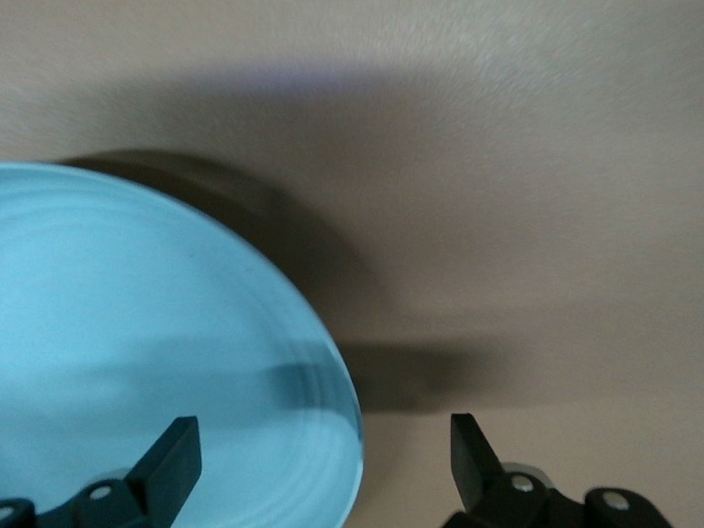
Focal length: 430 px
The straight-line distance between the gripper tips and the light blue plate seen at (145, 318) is 79 millimeters.
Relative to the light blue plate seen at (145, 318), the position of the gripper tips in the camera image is lower.
